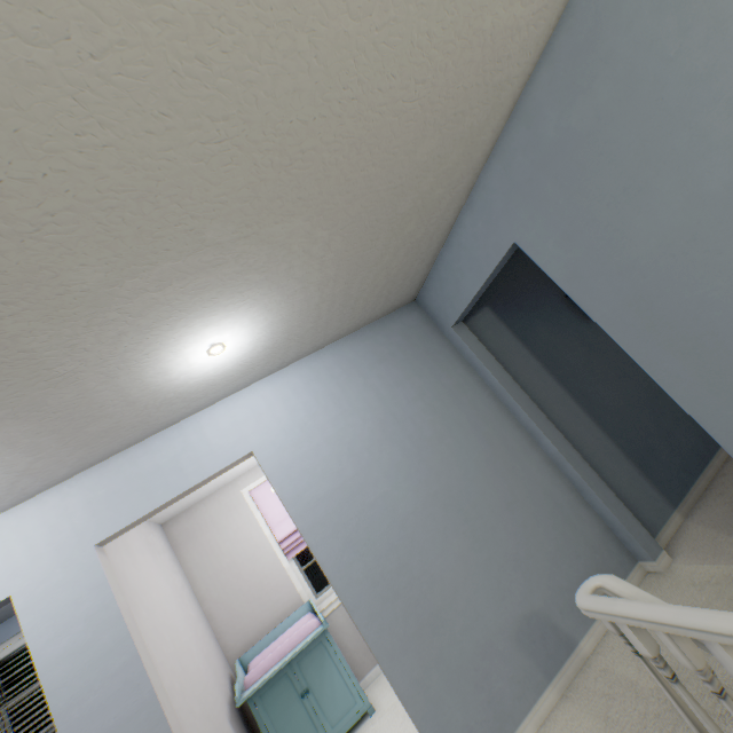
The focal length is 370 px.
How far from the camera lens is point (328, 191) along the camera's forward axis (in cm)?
147

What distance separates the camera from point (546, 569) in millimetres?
2316

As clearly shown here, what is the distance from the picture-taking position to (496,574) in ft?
7.37

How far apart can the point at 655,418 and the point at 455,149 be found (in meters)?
2.78

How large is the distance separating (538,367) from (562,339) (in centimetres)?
43

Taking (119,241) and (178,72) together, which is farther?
(119,241)

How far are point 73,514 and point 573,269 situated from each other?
2.94 metres

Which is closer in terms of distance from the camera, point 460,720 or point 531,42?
point 531,42

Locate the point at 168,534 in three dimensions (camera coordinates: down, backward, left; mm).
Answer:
(1783, -3895, 2099)

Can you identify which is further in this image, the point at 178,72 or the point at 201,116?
the point at 201,116

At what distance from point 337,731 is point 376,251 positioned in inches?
150

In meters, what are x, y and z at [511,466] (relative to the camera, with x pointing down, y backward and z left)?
(0.71, -2.59, -1.02)

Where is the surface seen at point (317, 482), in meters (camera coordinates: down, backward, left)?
(0.72, -2.28, 0.30)

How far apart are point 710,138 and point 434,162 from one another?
3.31 ft

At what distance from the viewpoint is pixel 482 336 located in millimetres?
3074

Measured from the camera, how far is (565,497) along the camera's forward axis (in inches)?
101

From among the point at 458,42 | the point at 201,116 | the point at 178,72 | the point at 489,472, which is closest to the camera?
the point at 178,72

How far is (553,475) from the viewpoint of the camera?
2.62 m

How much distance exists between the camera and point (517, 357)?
304 cm

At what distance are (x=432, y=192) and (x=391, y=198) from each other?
0.31 meters

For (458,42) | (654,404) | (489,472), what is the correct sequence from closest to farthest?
(458,42) → (489,472) → (654,404)

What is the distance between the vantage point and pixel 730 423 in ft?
5.42

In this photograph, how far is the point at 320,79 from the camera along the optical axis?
42.6 inches
